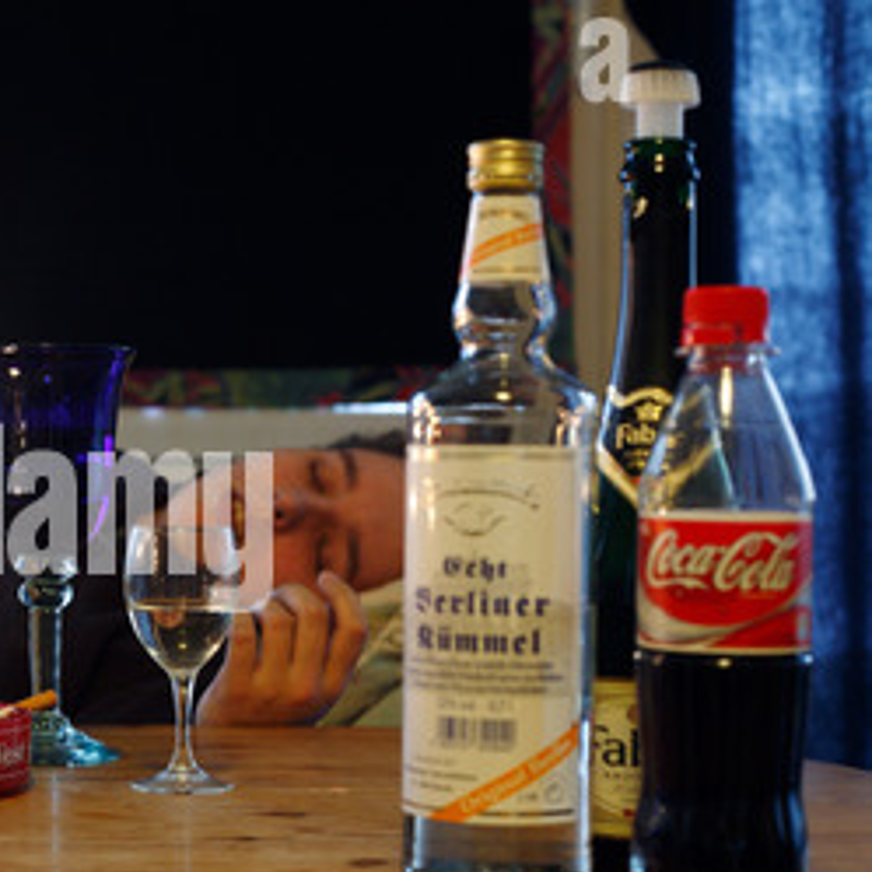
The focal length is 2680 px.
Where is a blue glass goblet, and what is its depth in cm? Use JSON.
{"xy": [85, 443], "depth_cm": 138.1}
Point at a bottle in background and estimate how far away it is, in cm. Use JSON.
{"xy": [639, 421], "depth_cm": 102.4}
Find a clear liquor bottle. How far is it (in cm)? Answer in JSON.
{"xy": [502, 583], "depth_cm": 94.5}
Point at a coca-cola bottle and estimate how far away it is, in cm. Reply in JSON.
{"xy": [723, 632], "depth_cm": 91.9}
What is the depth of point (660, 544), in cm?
92.6
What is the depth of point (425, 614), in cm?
96.2
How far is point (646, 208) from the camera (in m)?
1.00
